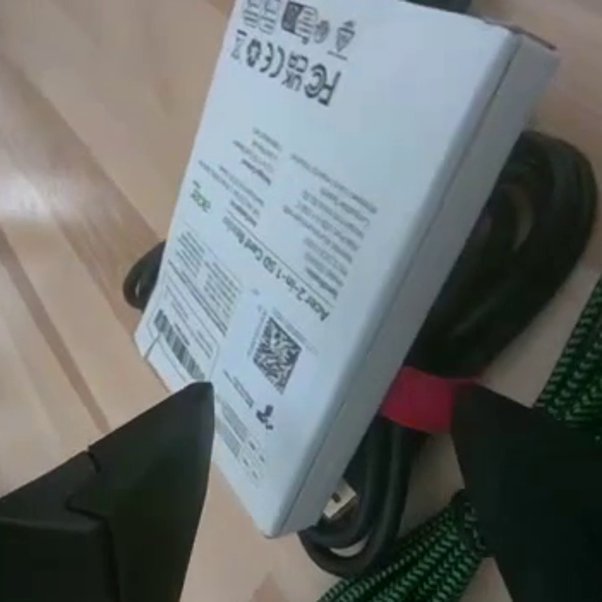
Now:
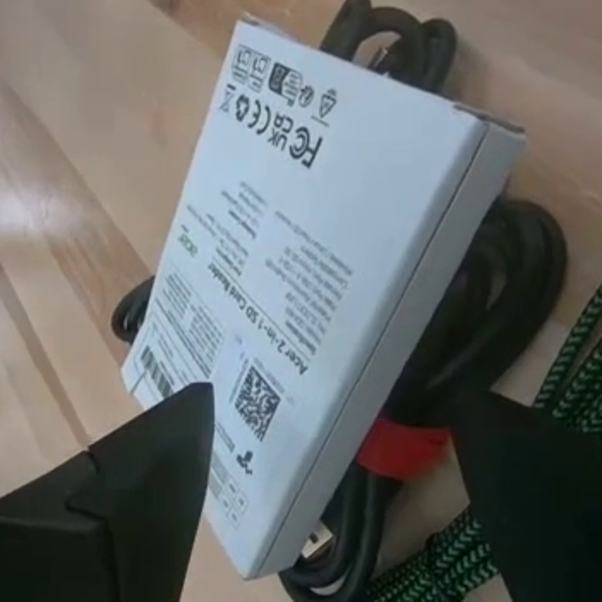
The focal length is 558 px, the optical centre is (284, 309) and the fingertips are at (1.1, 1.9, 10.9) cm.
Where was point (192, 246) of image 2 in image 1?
[205, 202]
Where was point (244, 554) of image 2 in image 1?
[266, 513]
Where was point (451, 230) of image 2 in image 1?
[480, 156]
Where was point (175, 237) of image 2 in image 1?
[187, 194]
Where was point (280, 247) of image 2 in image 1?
[297, 192]
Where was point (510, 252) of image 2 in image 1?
[538, 191]
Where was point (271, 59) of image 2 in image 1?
out of view
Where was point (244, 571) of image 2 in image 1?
[266, 530]
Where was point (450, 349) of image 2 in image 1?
[474, 295]
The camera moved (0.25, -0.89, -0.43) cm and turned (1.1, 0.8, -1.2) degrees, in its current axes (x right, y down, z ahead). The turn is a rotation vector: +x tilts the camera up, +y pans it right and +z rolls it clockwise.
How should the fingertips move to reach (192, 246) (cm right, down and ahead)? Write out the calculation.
Same point in image 1: (205, 202)
Lens distortion: small
Without the rotation = (205, 202) rotated by (-1.1, -0.8, 1.2) degrees = (199, 211)
Shift in y = 211 − 246 = -35 px
Pixels from centre = 211 − 309 = -98 px
Depth = (focal length × move down − pixels from centre × move ahead) ÷ shift = (558 × (-0.89) − (-98) × (-0.43)) ÷ (-35) = (-496.62 − 42.14) ÷ (-35) = -538.76 ÷ (-35) = 15.4 cm
Right of the camera = (x − centre x) × depth ÷ focal length = (192 − 284) × 15.4 ÷ 558 = -2.5 cm
Down from the camera = (y − centre y) × depth ÷ focal length = (246 − 309) × 15.4 ÷ 558 = -1.7 cm
Offset = (right, down, depth) − fingertips = (-2.5, -1.7, 15.4) − (1.1, 1.9, 10.9) = (-3.6, -3.6, 4.5) cm
Between the fingers? no
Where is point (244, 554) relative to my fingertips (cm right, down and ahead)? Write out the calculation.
Same point in image 1: (266, 513)
Lens distortion: small
Without the rotation = (266, 513) rotated by (-1.1, -0.8, 1.2) degrees = (254, 525)
Shift in y = 525 − 554 = -29 px
Pixels from centre = 525 − 309 = 216 px
Depth = (focal length × move down − pixels from centre × move ahead) ÷ shift = (558 × (-0.89) − 216 × (-0.43)) ÷ (-29) = (-496.62 − (-92.88)) ÷ (-29) = -403.74 ÷ (-29) = 13.9 cm
Right of the camera = (x − centre x) × depth ÷ focal length = (244 − 284) × 13.9 ÷ 558 = -1.0 cm
Down from the camera = (y − centre y) × depth ÷ focal length = (554 − 309) × 13.9 ÷ 558 = 6.1 cm
Offset = (right, down, depth) − fingertips = (-1.0, 6.1, 13.9) − (1.1, 1.9, 10.9) = (-2.1, 4.2, 3.0) cm
Between the fingers? no
